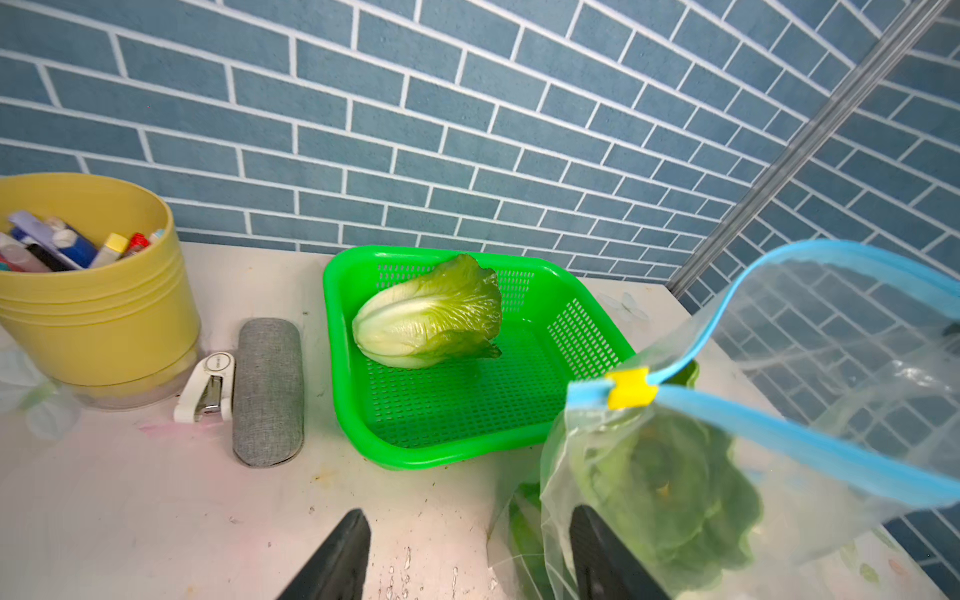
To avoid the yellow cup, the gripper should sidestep right.
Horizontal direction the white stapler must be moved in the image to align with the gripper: right.
